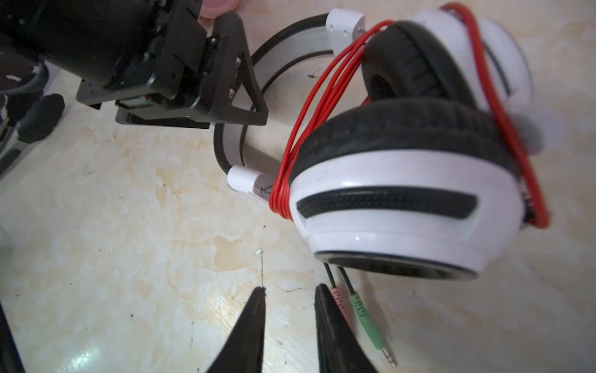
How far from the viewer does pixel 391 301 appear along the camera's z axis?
0.147m

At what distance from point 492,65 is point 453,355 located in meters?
0.155

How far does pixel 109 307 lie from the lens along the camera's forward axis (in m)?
0.217

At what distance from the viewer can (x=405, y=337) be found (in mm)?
139

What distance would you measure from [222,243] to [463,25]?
209mm

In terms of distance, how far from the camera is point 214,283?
19.1 centimetres

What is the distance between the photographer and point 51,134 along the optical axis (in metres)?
0.365

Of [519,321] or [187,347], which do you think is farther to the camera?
[187,347]

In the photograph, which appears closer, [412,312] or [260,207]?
[412,312]

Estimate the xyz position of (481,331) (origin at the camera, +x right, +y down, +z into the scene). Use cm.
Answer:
(11.9, 8.9, 12.9)

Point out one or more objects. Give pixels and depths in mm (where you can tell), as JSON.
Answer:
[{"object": "red cable", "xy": [320, 116]}, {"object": "plugs", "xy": [363, 316], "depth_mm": 146}]

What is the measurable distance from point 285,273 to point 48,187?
0.393 m

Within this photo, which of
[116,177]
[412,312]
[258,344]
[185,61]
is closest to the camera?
[258,344]

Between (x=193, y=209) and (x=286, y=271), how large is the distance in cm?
11.9

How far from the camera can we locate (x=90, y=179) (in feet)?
0.958

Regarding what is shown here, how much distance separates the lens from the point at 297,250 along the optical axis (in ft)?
0.583

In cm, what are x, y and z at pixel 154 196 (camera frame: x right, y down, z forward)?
(-15.9, 2.2, 24.7)

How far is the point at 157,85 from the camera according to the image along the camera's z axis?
0.109 metres
